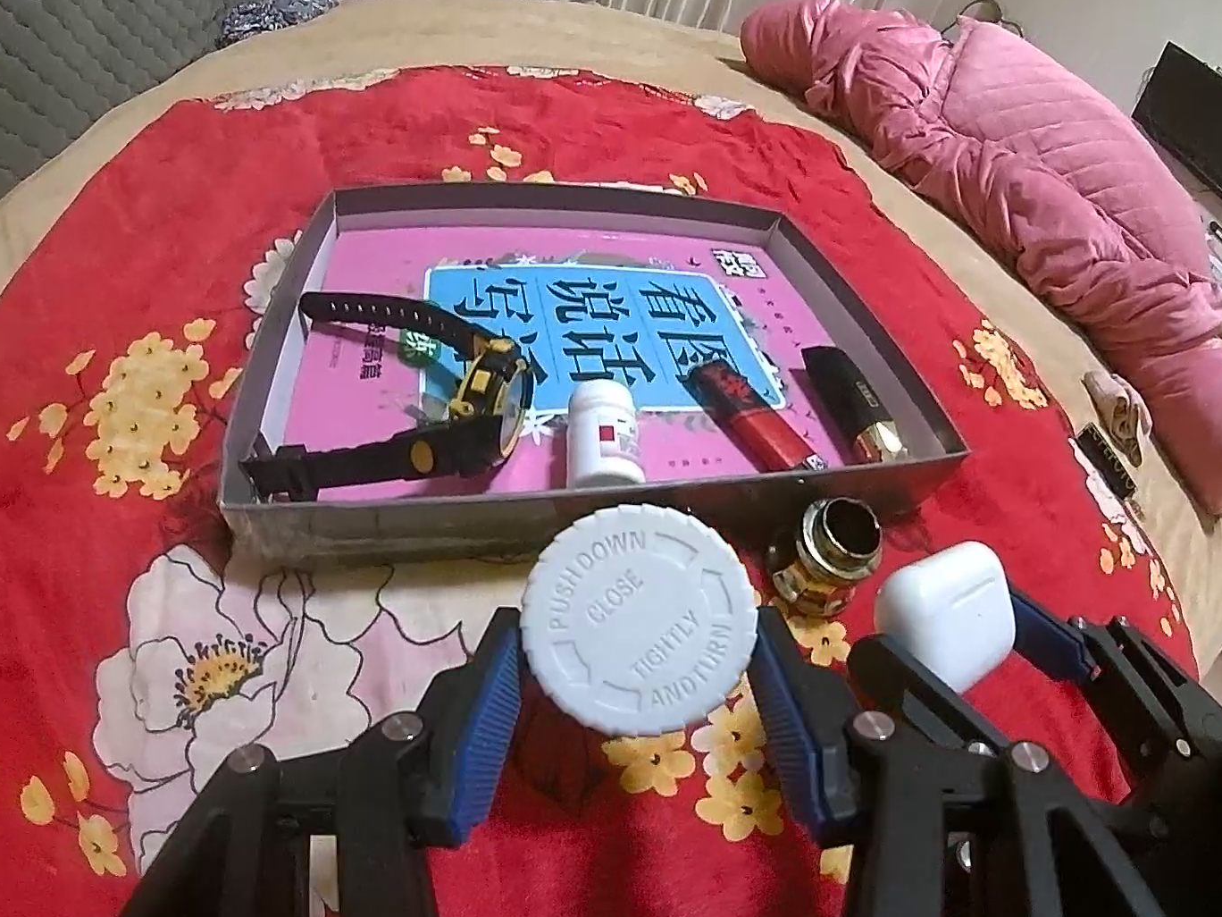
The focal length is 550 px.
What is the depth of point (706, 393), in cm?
24.7
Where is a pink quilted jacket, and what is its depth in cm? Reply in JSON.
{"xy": [981, 122], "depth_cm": 63.7}
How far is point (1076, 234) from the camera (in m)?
0.516
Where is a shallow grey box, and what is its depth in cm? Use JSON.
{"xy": [747, 509], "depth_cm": 20.2}
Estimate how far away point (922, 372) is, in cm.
32.9
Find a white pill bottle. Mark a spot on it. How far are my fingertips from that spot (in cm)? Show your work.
Where the fingertips would meet: pixel (639, 621), depth ≈ 13.1 cm
White pill bottle: pixel (603, 453), depth ≈ 18.0 cm
Forward = object depth - fingertip depth = 18.0 - 13.1 = 4.9 cm
Right of the fingertips ≈ -1.2 cm
Down from the fingertips ≈ -4.3 cm
Straight-line distance = √(forward² + right² + down²) = √(4.9² + (-1.2)² + (-4.3)²) = 6.6 cm
